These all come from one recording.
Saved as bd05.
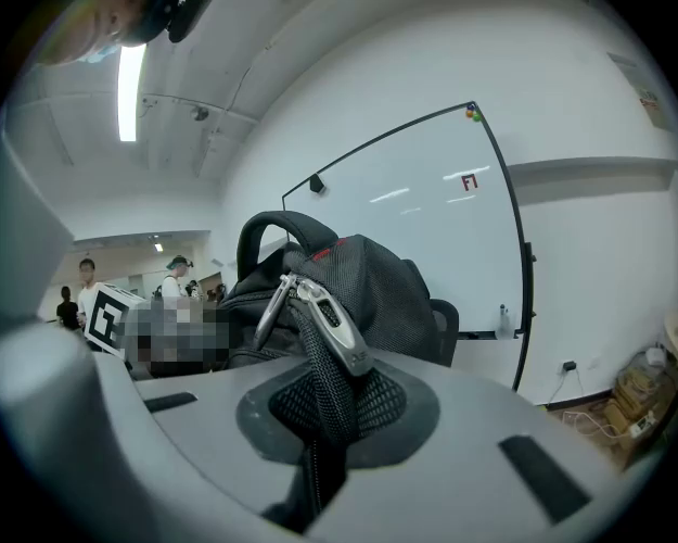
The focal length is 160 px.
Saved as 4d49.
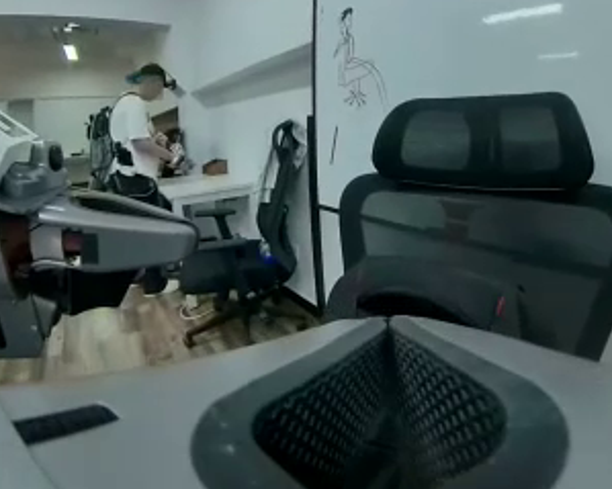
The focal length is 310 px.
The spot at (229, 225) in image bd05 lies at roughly 2.2 m from the camera.
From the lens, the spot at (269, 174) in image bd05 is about 1.3 m away.
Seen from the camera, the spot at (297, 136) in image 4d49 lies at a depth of 1.5 m.
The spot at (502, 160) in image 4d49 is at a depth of 0.4 m.
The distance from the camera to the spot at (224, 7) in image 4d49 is 1.8 m.
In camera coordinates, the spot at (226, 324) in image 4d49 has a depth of 1.9 m.
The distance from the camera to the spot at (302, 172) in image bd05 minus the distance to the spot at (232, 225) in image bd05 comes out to -1.0 m.
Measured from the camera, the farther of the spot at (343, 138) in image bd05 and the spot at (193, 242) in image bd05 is the spot at (193, 242) in image bd05.
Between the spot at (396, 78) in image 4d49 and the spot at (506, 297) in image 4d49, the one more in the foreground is the spot at (506, 297) in image 4d49.
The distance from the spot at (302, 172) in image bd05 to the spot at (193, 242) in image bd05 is 3.9 m.
